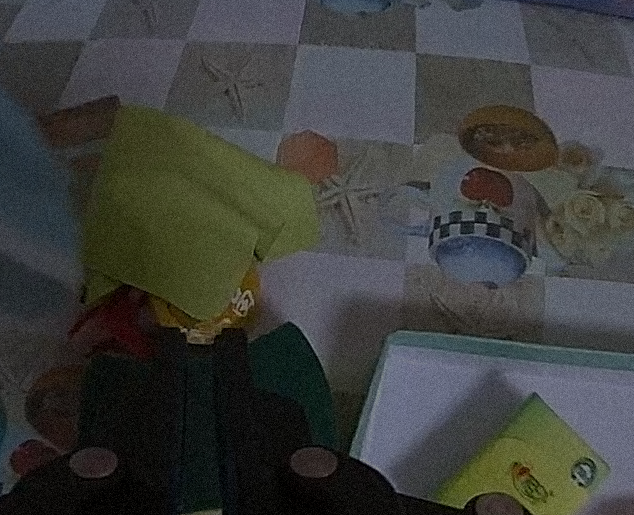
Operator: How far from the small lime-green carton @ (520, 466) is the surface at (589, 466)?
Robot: They're about 3.0 centimetres apart.
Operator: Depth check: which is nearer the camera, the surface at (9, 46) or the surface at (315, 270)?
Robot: The surface at (315, 270), it seems.
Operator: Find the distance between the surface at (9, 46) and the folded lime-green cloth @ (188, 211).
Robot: Approximately 21.5 centimetres.
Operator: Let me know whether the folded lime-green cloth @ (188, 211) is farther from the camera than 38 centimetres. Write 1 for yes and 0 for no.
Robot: 0
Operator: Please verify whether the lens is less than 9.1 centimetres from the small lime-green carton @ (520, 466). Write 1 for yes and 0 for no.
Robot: 0
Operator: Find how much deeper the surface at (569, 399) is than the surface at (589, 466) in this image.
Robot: About 3.3 centimetres further away.
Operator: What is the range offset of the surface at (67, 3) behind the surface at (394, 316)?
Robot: Just about 9.3 centimetres.
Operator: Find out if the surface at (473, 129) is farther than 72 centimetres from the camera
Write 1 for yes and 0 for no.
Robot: 0
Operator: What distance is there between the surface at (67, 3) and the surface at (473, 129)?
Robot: They're about 27.8 centimetres apart.
